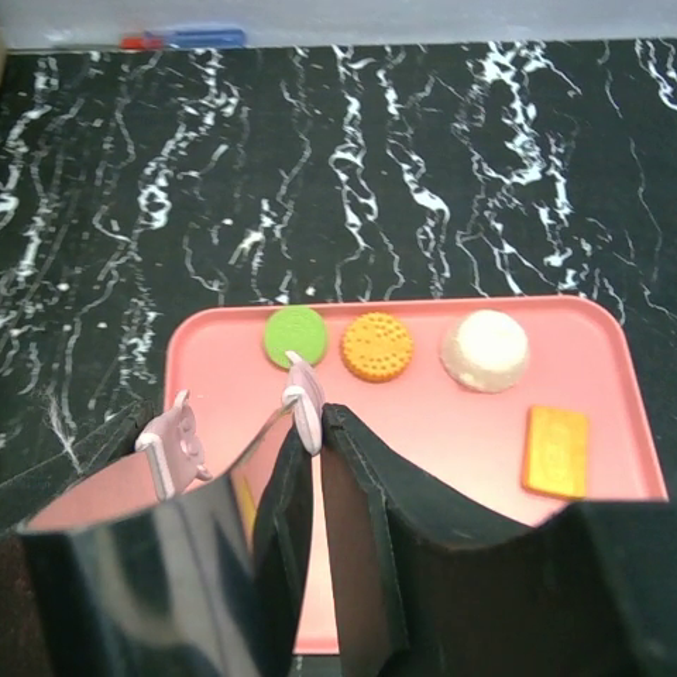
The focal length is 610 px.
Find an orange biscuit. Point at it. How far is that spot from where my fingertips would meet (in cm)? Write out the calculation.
Where the fingertips would meet: at (233, 417), depth ≈ 14.9 cm
Orange biscuit: at (377, 347), depth ≈ 41.3 cm
Ahead = object depth - fingertip depth = 41.3 - 14.9 = 26.4 cm
Right of the fingertips ≈ 8.3 cm
Down from the fingertips ≈ -1.6 cm
Distance = √(ahead² + right² + down²) = √(26.4² + 8.3² + (-1.6)²) = 27.7 cm
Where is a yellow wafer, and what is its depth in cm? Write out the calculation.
Pixel: (554, 452)
Opposite edges: (553, 495), (556, 408)
Apparent size = √((556 - 553)² + (495 - 408)²) = 87 px
Physical size ≈ 5.5 cm
Depth = focal length · physical size / apparent size = 610 · 5.5 / 87 = 38.6 cm
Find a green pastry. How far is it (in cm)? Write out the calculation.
Pixel: (294, 336)
Opposite edges: (263, 339), (326, 333)
Apparent size = √((326 - 263)² + (339 - 333)²) = 63 px
Physical size ≈ 4.3 cm
Depth = focal length · physical size / apparent size = 610 · 4.3 / 63 = 41.6 cm
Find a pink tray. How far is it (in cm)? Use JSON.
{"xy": [456, 423], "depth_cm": 39.8}
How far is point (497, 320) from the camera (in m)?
0.40
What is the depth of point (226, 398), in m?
0.42
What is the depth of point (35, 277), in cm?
47.5
